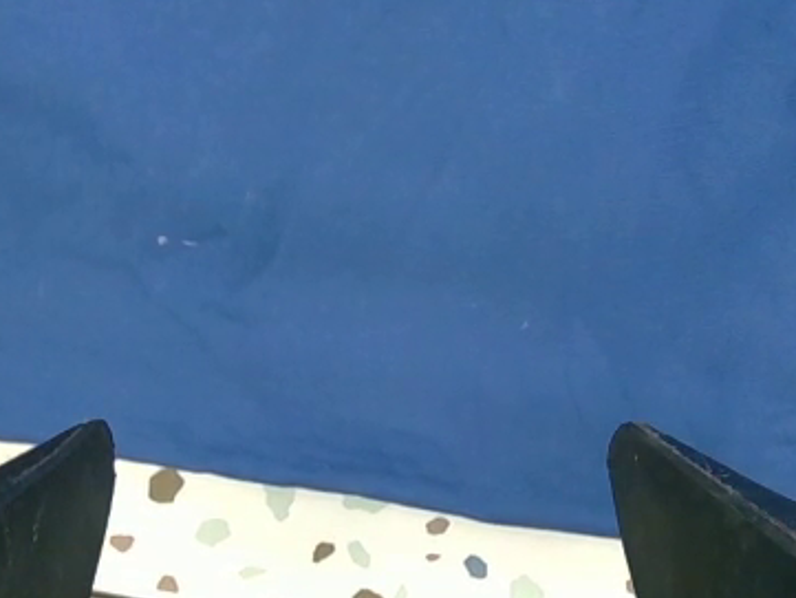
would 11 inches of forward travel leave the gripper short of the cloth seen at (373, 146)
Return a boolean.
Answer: False
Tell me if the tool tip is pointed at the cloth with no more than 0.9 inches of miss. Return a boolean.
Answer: False
